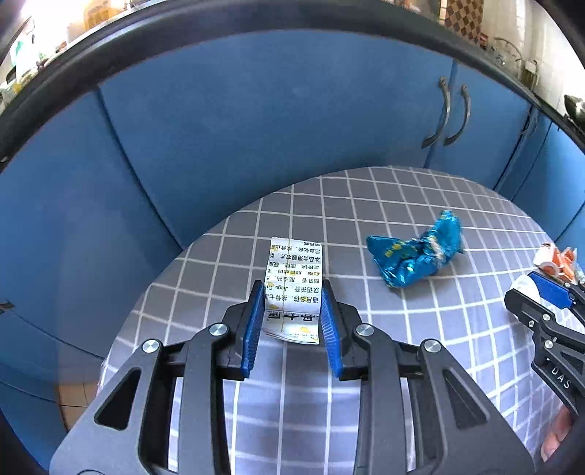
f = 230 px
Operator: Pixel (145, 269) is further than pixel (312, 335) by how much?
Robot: Around 10.1 cm.
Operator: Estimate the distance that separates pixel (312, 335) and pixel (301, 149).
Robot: Around 15.3 cm.
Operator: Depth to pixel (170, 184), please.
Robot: Around 16.2 cm.
